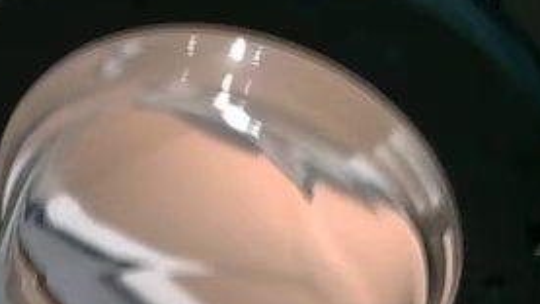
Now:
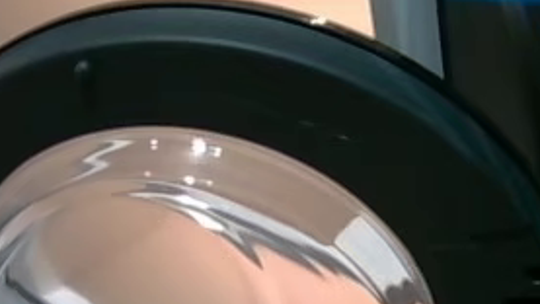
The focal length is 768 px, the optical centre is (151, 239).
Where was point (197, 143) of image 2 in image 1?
[241, 44]
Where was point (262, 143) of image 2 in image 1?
[309, 52]
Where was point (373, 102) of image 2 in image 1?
[426, 17]
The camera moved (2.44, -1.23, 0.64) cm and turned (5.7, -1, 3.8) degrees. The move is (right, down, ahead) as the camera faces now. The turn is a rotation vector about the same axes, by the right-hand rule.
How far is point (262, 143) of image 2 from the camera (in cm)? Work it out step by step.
In image 1: (309, 52)
Lens distortion: small
With the camera's turn undone = (309, 52) rotated by (-5.7, 1, -3.8) degrees = (310, 120)
Disparity in x = 310 - 262 = 48 px
Pixels from centre = 310 - 151 = 159 px
Depth = (focal length * move right - pixels from centre * move ahead) / disparity = (768 * 2.44 - 159 * 0.64) / 48 = (1873.92 - 101.76) / 48 = 1772.16 / 48 = 36.9 cm
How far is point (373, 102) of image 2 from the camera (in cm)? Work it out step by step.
In image 1: (426, 17)
Lens distortion: small
With the camera's turn undone = (426, 17) rotated by (-5.7, 1, -3.8) degrees = (422, 79)
Disparity in x = 422 - 373 = 49 px
Pixels from centre = 422 - 151 = 271 px
Depth = (focal length * move right - pixels from centre * move ahead) / disparity = (768 * 2.44 - 271 * 0.64) / 49 = (1873.92 - 173.44) / 49 = 1700.48 / 49 = 34.7 cm
